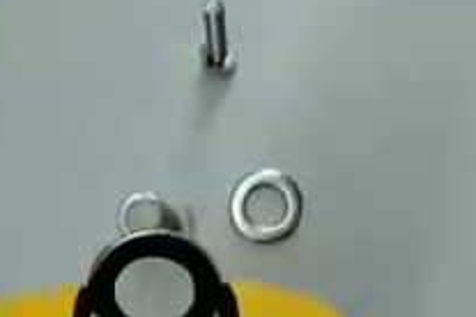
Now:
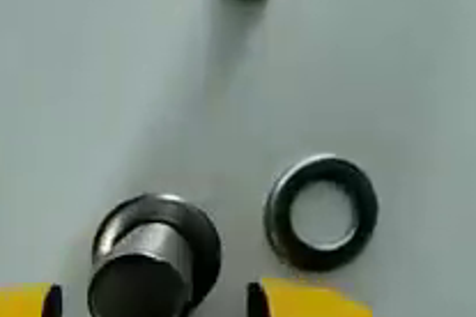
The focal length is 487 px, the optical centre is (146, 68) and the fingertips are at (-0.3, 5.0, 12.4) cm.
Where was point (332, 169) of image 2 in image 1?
[273, 182]
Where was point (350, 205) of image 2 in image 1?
[285, 203]
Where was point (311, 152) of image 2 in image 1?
[260, 172]
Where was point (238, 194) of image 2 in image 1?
[208, 208]
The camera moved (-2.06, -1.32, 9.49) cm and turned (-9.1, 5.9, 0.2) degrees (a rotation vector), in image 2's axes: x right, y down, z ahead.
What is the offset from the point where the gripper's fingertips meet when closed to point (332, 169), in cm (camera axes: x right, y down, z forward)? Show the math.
Match in image 1: (273, 182)
Lens distortion: significant, but it mostly cancels in the depth
With the camera's turn undone = (273, 182) rotated by (9.1, -5.9, -0.2) degrees = (218, 101)
Disparity in x = 218 - 332 = -114 px
Pixels from centre = 218 - 146 = 72 px
Depth = (focal length * move right - pixels from centre * move ahead) / disparity = (487 * (-2.06) - 72 * 9.49) / (-114) = (-1003.22 - 683.28) / (-114) = -1686.5 / (-114) = 14.8 cm
Right of the camera ~ 6.0 cm
Down from the camera ~ 3.3 cm
Offset = (right, down, depth) - fingertips = (6.0, 3.3, 14.8) - (-0.3, 5.0, 12.4) = (6.3, -1.7, 2.4) cm
Between the fingers? no
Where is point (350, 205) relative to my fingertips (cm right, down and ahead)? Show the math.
Match in image 1: (285, 203)
Lens distortion: significant, but it mostly cancels in the depth
With the camera's turn undone = (285, 203) rotated by (9.1, -5.9, -0.2) degrees = (229, 120)
Disparity in x = 229 - 350 = -121 px
Pixels from centre = 229 - 146 = 83 px
Depth = (focal length * move right - pixels from centre * move ahead) / disparity = (487 * (-2.06) - 83 * 9.49) / (-121) = (-1003.22 - 787.67) / (-121) = -1790.89 / (-121) = 14.8 cm
Right of the camera ~ 6.8 cm
Down from the camera ~ 4.6 cm
Offset = (right, down, depth) - fingertips = (6.8, 4.6, 14.8) - (-0.3, 5.0, 12.4) = (7.1, -0.4, 2.4) cm
Between the fingers? no
